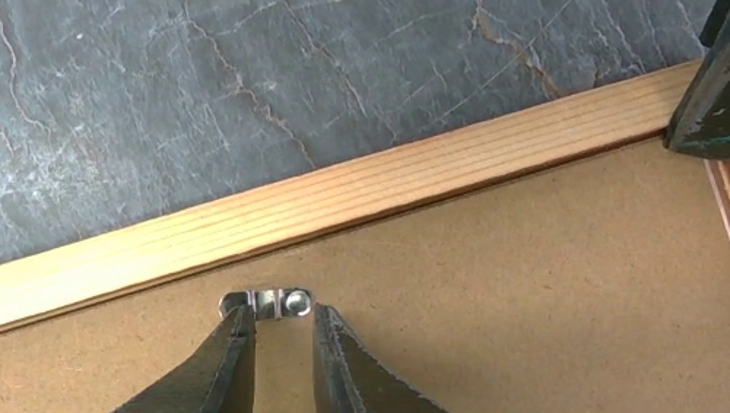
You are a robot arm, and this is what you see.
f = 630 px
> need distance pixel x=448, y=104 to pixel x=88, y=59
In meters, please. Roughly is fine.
0.10
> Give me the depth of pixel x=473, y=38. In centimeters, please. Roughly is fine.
18
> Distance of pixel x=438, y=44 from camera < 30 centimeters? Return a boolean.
true
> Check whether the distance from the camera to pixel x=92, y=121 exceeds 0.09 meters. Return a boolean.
true
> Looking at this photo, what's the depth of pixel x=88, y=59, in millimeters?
169
